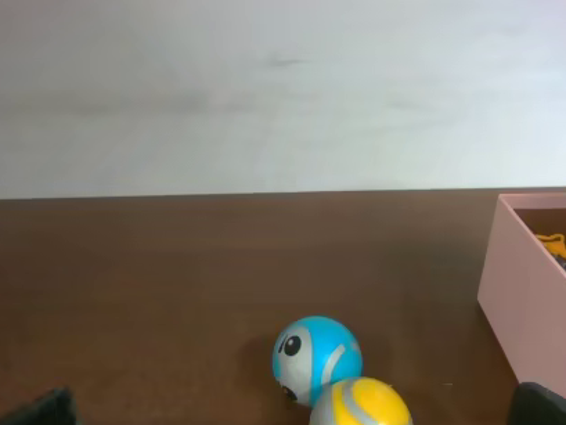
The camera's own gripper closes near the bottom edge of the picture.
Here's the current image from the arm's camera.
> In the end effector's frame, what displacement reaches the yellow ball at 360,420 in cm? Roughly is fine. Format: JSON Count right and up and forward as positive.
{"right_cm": 3, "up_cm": -11, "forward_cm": 10}
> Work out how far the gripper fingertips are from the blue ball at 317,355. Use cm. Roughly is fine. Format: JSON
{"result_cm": 18}
